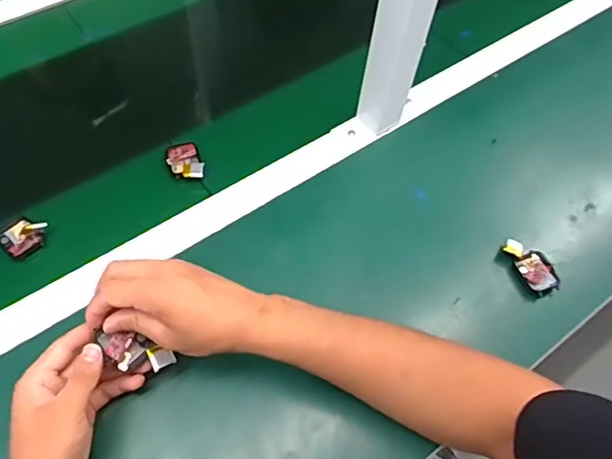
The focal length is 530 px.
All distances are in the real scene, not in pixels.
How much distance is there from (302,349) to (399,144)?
0.949 ft

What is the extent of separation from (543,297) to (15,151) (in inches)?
39.49

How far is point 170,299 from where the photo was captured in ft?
1.31

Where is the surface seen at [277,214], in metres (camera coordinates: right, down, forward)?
(-0.031, -0.016, 0.570)

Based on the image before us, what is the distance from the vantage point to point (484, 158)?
0.62 metres

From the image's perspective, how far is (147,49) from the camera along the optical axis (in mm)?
1069

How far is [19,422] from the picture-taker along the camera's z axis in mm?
382

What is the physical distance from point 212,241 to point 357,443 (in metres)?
0.24

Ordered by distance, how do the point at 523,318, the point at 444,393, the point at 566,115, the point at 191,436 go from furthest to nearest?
the point at 566,115
the point at 523,318
the point at 191,436
the point at 444,393

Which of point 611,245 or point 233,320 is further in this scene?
point 611,245

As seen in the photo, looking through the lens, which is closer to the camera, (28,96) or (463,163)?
(463,163)

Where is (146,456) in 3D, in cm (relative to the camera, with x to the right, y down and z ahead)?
(-13.5, 19.2, 44.3)

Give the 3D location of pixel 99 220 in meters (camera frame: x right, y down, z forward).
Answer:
(-0.228, -0.010, 0.584)

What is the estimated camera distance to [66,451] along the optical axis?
0.38m

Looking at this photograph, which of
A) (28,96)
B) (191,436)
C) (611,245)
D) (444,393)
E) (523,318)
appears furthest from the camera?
(28,96)

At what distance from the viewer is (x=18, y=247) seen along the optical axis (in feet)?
1.72

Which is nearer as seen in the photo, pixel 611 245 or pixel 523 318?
pixel 523 318

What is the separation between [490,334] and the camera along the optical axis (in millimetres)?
531

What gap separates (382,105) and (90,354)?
1.291 ft

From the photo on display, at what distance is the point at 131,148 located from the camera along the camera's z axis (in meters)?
1.15

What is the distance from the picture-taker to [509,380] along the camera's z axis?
405mm

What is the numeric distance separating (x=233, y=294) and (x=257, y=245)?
0.14m

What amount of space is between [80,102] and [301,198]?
70.8 cm
